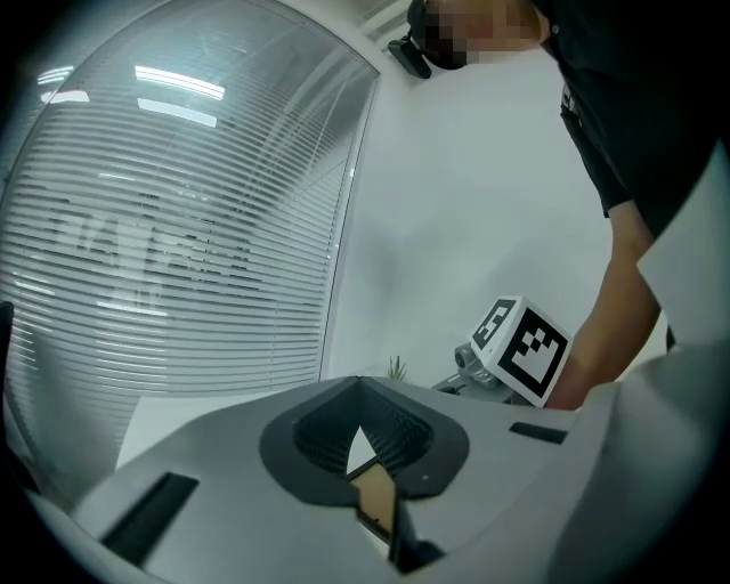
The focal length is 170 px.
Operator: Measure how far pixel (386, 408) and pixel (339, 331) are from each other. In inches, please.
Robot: 20.0 in
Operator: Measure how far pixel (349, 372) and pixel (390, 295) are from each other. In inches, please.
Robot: 14.1 in
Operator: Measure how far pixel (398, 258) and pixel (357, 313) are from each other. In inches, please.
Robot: 11.9 in
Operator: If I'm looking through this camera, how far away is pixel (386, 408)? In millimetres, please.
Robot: 78 mm
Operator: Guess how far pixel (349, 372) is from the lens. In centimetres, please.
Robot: 62.0 cm
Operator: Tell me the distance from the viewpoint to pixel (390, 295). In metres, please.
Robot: 0.741 m
